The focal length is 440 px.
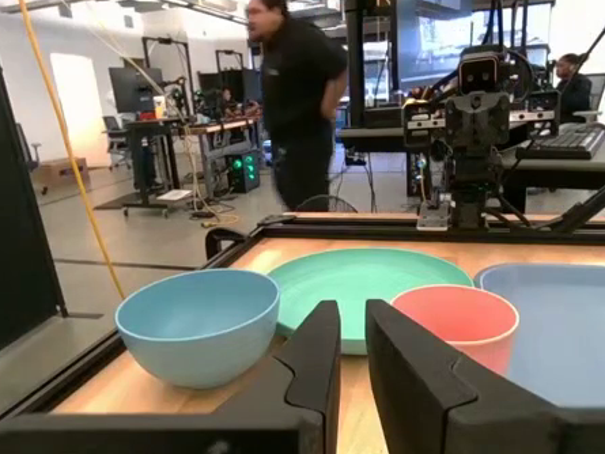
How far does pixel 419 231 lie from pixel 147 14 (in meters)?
4.815

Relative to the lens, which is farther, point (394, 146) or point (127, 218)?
point (127, 218)

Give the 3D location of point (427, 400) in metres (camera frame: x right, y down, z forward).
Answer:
(0.019, 0.026, 0.065)

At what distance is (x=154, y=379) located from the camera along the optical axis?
409 mm

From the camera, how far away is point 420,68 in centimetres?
124.0

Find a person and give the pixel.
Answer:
(299, 97)

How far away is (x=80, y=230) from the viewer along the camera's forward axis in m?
3.700

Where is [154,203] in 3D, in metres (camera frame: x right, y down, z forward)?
(-1.294, -0.206, 3.862)

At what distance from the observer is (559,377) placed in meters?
0.363

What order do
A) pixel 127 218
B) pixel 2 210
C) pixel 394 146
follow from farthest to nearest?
pixel 127 218 → pixel 2 210 → pixel 394 146

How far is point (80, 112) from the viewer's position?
4414 millimetres

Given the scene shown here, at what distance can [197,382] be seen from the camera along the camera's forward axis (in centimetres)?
36.5

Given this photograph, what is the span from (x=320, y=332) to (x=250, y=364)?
33.4 cm

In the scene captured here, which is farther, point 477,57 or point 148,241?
point 148,241

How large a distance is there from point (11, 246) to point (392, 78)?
72.93 inches

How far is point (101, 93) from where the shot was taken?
185.07 inches

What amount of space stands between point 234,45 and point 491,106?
196.12 inches

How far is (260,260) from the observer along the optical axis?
692 millimetres
